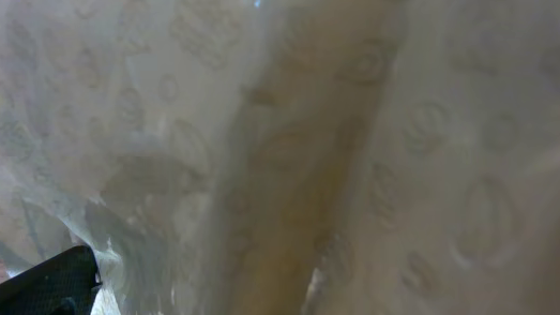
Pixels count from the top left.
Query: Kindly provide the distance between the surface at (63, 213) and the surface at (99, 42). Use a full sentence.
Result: A straight line from the surface at (63, 213) to the surface at (99, 42) would be 1.8 inches long.
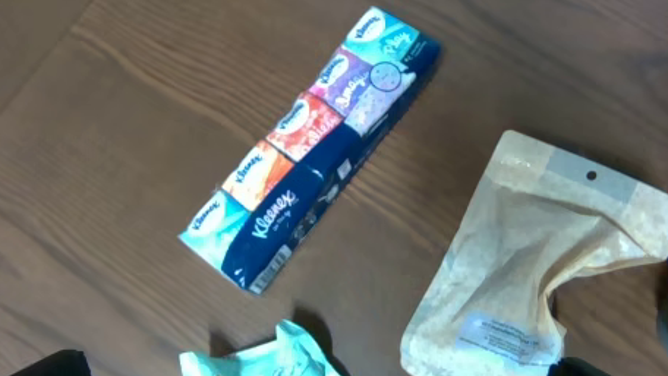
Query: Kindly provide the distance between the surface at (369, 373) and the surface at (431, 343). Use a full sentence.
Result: A straight line from the surface at (369, 373) to the surface at (431, 343) would be 2.4 inches long.
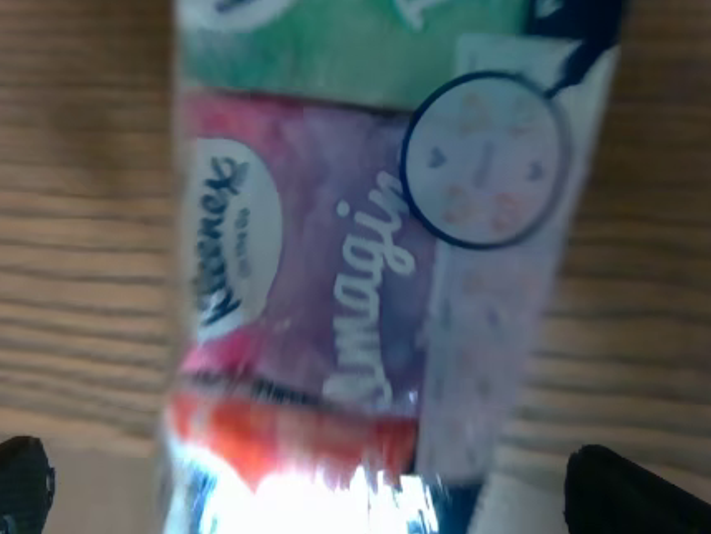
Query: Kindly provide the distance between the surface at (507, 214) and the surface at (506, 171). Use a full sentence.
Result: A straight line from the surface at (507, 214) to the surface at (506, 171) would be 0.3 inches long.
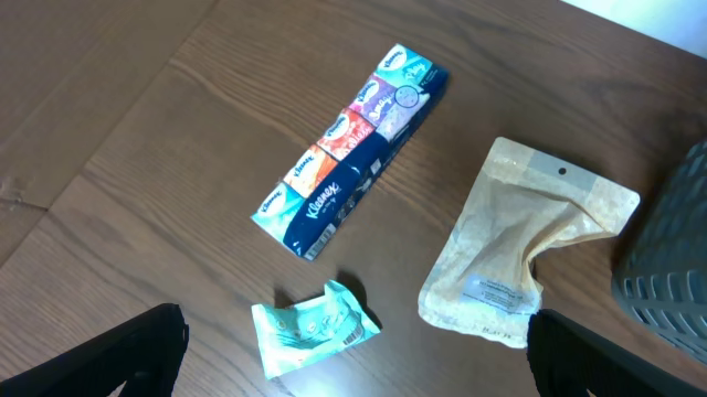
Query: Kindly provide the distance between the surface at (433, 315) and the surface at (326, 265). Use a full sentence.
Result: A straight line from the surface at (433, 315) to the surface at (326, 265) would be 5.2 inches long.
